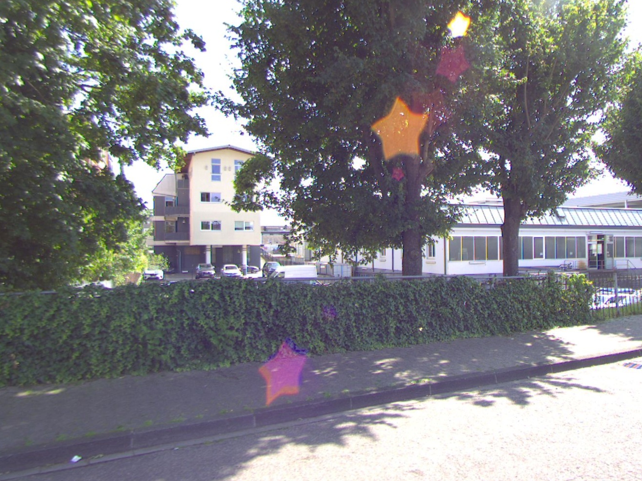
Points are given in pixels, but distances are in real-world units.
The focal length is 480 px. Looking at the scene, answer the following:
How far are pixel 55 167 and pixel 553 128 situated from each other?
9.01 meters

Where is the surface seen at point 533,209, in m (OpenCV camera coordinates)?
(4.49, -0.63, 9.83)

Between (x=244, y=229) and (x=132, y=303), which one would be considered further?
(x=244, y=229)

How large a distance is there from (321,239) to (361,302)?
411 cm

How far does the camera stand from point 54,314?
18.5 ft

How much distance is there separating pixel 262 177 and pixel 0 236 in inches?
208

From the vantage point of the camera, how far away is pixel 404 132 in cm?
847

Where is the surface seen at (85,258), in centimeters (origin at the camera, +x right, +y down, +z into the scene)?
(-479, 35, 1037)

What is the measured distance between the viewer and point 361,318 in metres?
7.27

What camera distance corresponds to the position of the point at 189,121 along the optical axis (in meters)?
9.06

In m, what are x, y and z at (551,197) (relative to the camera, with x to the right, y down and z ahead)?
(4.76, -0.85, 9.59)

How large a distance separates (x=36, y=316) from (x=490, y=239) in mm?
38827

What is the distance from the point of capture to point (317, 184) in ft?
34.6

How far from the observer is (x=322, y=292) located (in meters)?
7.00

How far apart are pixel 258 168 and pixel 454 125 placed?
4611 mm

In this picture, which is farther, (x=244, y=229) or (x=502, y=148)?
(x=244, y=229)

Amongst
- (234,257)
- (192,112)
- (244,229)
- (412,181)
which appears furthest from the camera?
(234,257)

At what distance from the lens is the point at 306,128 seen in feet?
28.0

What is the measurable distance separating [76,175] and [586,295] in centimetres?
955

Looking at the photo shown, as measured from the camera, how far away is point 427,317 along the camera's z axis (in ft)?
25.5

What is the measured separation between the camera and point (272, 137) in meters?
11.8

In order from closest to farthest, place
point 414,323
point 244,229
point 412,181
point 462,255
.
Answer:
point 414,323 < point 412,181 < point 462,255 < point 244,229

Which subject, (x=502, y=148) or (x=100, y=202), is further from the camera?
(x=502, y=148)
